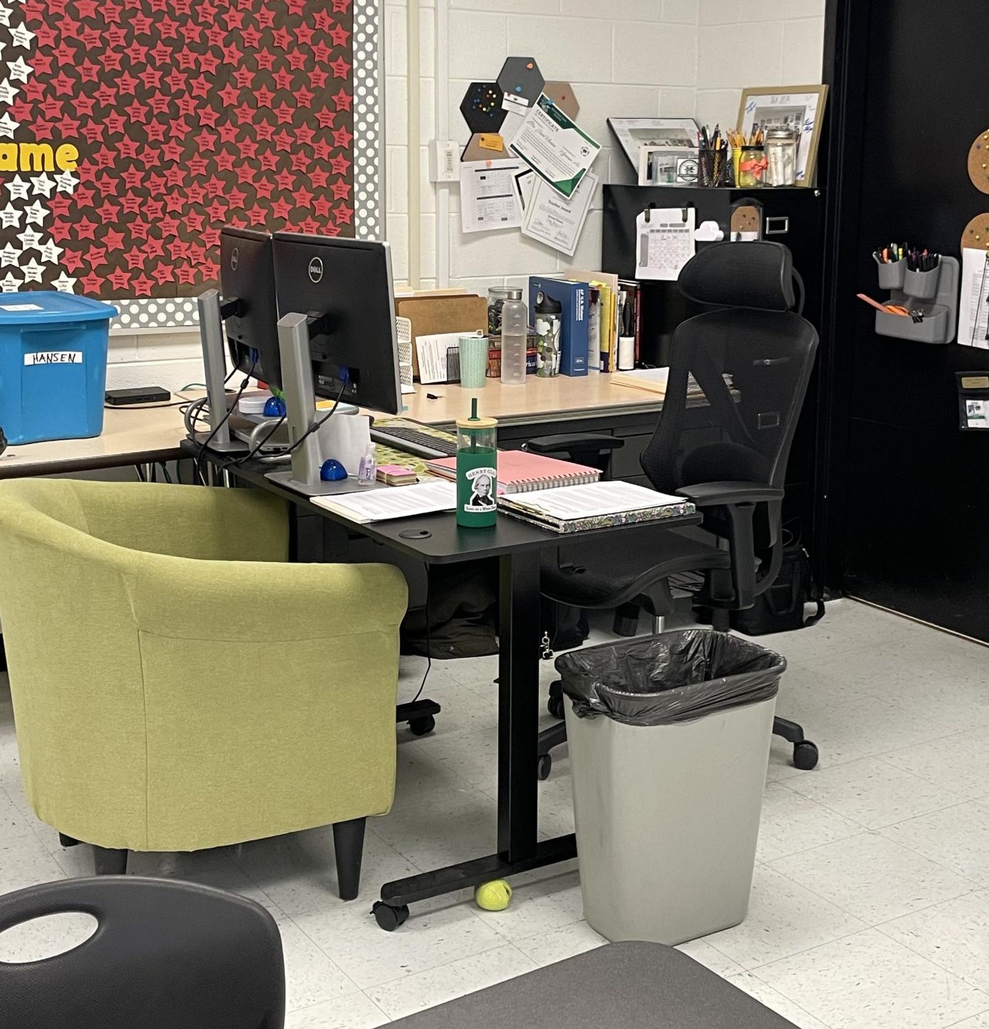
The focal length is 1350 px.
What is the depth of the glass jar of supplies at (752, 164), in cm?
424.6
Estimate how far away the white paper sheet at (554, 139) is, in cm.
446.9
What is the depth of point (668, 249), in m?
4.37
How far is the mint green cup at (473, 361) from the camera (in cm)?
407.8
